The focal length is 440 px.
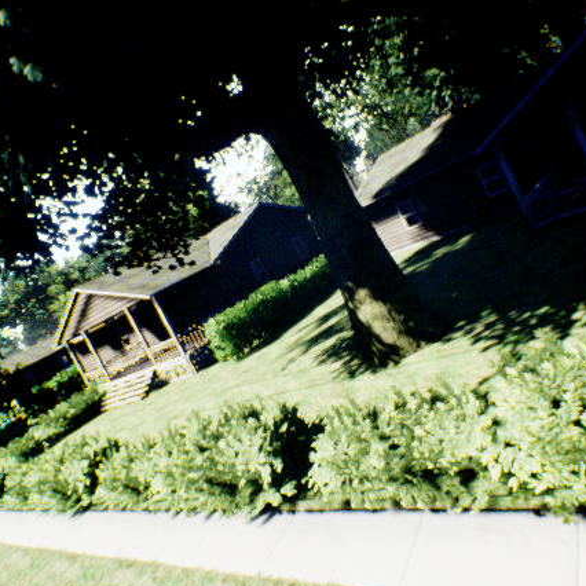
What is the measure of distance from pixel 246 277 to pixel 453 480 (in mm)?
21423

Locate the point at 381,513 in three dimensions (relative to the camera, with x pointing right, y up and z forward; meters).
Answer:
(1.22, -2.97, 6.34)

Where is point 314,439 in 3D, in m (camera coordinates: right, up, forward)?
(0.40, -2.62, 8.32)

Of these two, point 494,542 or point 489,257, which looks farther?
point 489,257

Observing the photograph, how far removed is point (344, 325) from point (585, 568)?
12.7 m

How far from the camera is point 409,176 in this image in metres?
22.6

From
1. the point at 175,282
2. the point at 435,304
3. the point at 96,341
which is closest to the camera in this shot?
the point at 435,304

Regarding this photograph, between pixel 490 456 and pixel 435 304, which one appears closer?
pixel 490 456

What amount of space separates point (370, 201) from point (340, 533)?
66.1 feet

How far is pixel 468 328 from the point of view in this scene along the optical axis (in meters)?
10.9

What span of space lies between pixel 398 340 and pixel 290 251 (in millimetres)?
19889

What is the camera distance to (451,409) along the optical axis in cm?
615

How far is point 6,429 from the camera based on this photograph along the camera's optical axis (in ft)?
110

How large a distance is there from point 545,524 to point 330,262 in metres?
7.44

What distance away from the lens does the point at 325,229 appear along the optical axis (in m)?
11.1

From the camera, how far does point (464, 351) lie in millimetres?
9815

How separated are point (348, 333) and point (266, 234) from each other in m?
14.8

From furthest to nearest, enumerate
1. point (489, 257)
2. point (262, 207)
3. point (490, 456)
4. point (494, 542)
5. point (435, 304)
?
point (262, 207) → point (489, 257) → point (435, 304) → point (490, 456) → point (494, 542)

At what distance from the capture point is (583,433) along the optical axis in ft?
16.3

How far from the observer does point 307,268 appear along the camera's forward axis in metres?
25.8

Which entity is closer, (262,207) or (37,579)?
(37,579)

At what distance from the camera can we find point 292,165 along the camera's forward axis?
11.0 metres

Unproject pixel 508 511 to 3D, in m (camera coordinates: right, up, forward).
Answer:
(2.48, -2.47, 5.30)
